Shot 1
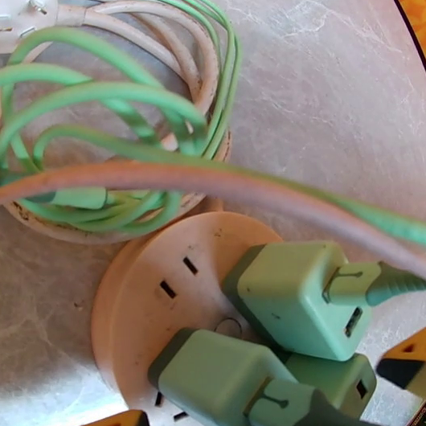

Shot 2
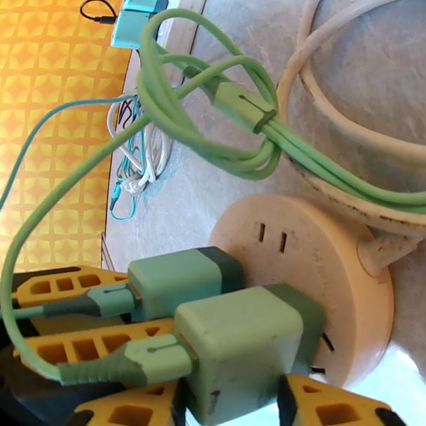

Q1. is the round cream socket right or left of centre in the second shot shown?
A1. right

